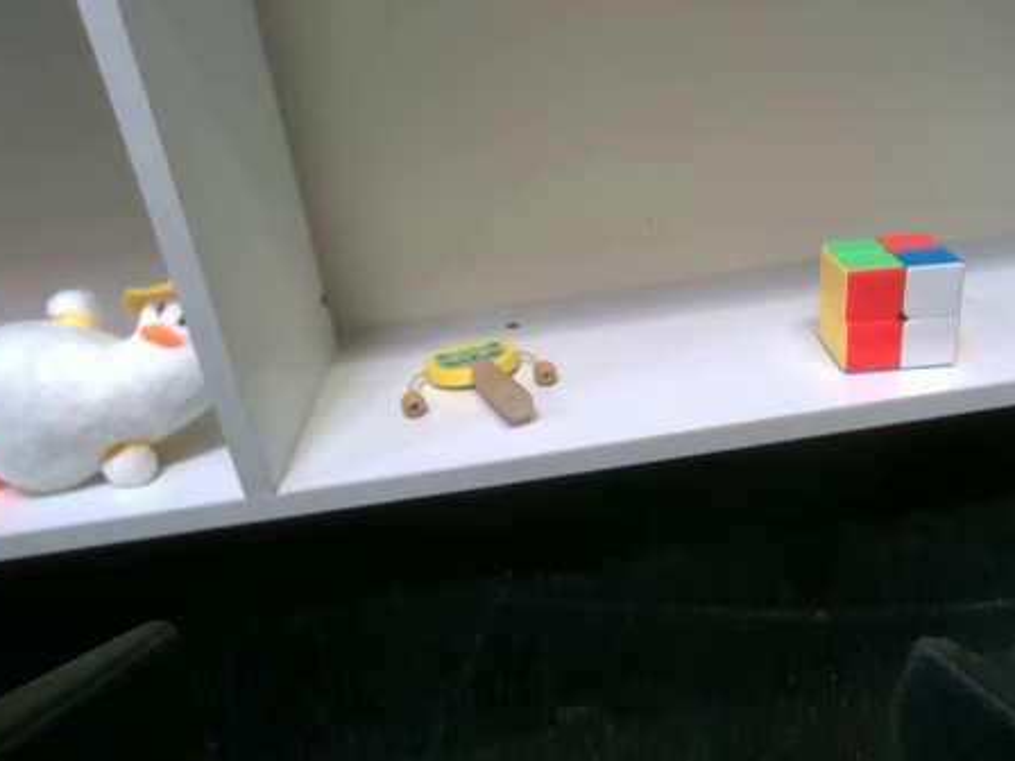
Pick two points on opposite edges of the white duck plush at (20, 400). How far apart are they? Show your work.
Real span ≈ 7.2 cm
Opposite edges: (10, 325), (34, 491)
Span in pixels = √((34 - 10)² + (491 - 325)²) = 168 px
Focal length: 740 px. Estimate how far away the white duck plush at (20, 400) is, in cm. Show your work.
Distance = focal length × real span / span in pixels = 740 × 7.2 / 168 = 31.7 cm
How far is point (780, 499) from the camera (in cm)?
40.2
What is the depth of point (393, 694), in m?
0.319
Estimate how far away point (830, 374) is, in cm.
34.0
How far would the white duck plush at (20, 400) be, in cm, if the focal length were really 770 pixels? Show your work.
Distance = focal length × real span / span in pixels = 770 × 7.2 / 168 = 33.0 cm
